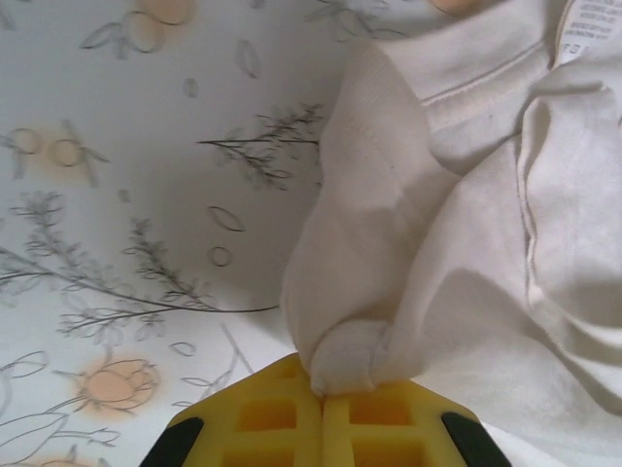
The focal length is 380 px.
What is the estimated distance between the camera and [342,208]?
101mm

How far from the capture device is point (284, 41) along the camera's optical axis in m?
0.11

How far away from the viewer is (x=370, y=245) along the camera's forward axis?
0.10m

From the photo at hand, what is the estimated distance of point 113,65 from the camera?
9.6 centimetres

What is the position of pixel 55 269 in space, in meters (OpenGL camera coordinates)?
(-0.069, -0.009, -0.100)

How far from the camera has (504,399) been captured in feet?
0.42

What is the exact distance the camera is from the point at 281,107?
0.362 ft

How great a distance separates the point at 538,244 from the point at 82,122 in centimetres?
15.0

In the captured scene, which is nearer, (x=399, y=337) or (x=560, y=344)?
(x=399, y=337)

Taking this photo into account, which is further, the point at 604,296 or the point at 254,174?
the point at 604,296

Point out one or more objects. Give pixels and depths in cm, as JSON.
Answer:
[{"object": "neck label", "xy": [588, 29], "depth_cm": 13.0}, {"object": "ribbed collar", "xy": [476, 88], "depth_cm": 12.3}]

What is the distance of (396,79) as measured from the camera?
10.9 cm

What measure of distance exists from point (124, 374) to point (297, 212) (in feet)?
0.23

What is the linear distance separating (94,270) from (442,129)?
11.3 cm

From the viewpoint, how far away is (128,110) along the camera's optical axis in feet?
0.32

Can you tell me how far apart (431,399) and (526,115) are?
0.11 meters

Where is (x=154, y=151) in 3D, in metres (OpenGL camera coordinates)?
(-0.043, 0.022, -0.102)

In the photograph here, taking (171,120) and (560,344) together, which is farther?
(560,344)
